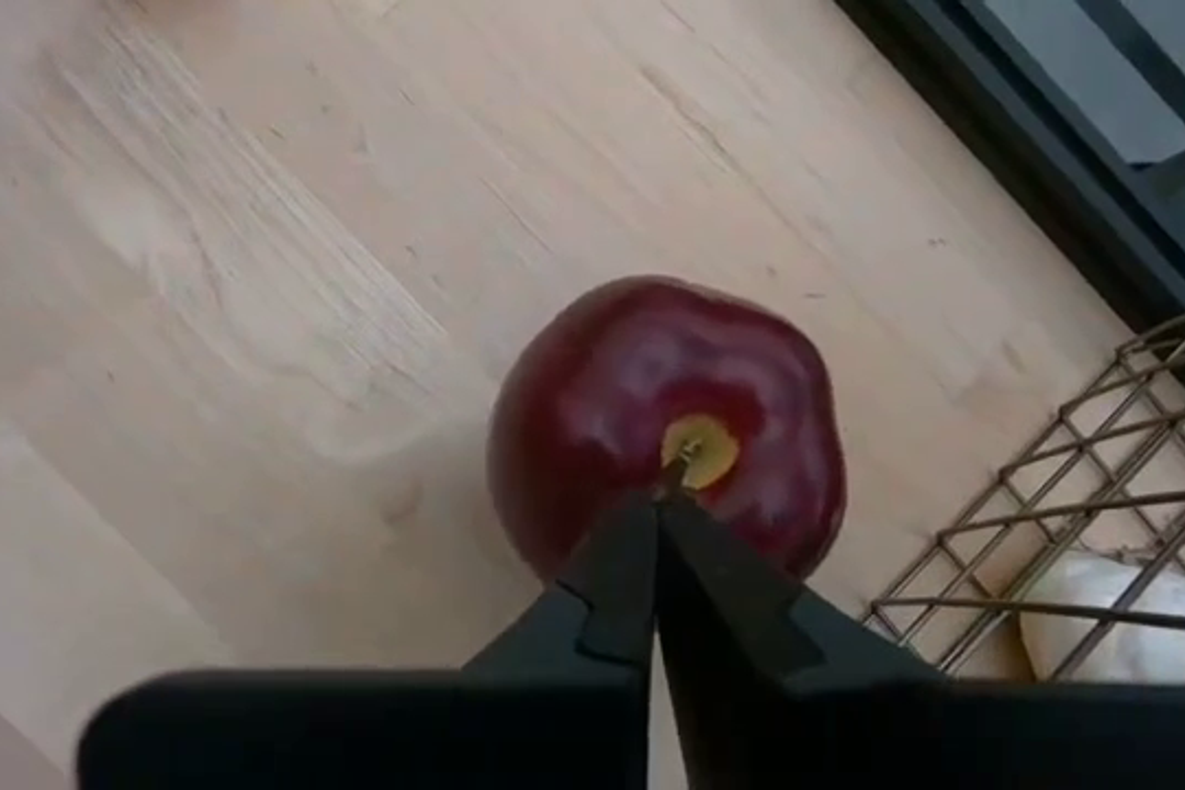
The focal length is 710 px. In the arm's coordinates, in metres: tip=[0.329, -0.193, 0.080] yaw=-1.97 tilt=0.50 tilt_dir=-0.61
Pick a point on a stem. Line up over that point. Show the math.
Stem: pixel (698, 457)
Going straight down, the gripper lands at: (599, 507)
Error right in the picture: about 0.008 m
Error up in the picture: about 0.010 m
Picture right, in the arm's axes = (cos(yaw), sin(yaw)) = (cos(-1.97), sin(-1.97)) = (-0.389, -0.921)
Picture up, in the arm's axes = (-sin(yaw), cos(yaw)) = (0.921, -0.389)
Move = error right * picture right + error up * picture up = 0.008 * (-0.389, -0.921) + 0.010 * (0.921, -0.389) = (0.006, -0.011) m
New position = tip + move = (0.329, -0.193) + (0.006, -0.011) = (0.335, -0.204) m
Distance to move = sqrt(0.006^2 + (-0.011)^2) = 0.013 m
Lined up before the move (within 0.02 m)? 0.013 < 0.02, so yes
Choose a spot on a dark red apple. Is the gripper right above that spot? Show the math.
Dark red apple: pixel (635, 407)
Going straight down, the gripper lands at: (599, 507)
Error right in the picture: about -0.003 m
Error up in the picture: about 0.018 m
Picture right, in the arm's axes = (cos(yaw), sin(yaw)) = (cos(-1.97), sin(-1.97)) = (-0.389, -0.921)
Picture up, in the arm's axes = (-sin(yaw), cos(yaw)) = (0.921, -0.389)
Move = error right * picture right + error up * picture up = -0.003 * (-0.389, -0.921) + 0.018 * (0.921, -0.389) = (0.018, -0.004) m
New position = tip + move = (0.329, -0.193) + (0.018, -0.004) = (0.347, -0.197) m
Distance to move = sqrt(0.018^2 + (-0.004)^2) = 0.018 m
Lined up (within 0.02 m)? 0.018 < 0.02, so yes
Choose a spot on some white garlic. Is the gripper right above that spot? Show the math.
White garlic: pixel (1087, 587)
Going straight down, the gripper lands at: (599, 507)
Error right in the picture: about 0.129 m
Error up in the picture: about -0.022 m
Picture right, in the arm's axes = (cos(yaw), sin(yaw)) = (cos(-1.97), sin(-1.97)) = (-0.389, -0.921)
Picture up, in the arm's axes = (-sin(yaw), cos(yaw)) = (0.921, -0.389)
Move = error right * picture right + error up * picture up = 0.129 * (-0.389, -0.921) + (-0.022) * (0.921, -0.389) = (-0.070, -0.110) m
New position = tip + move = (0.329, -0.193) + (-0.070, -0.110) = (0.259, -0.303) m
Distance to move = sqrt((-0.070)^2 + (-0.110)^2) = 0.130 m
Lined up (within 0.02 m)? 0.130 >= 0.02, so no
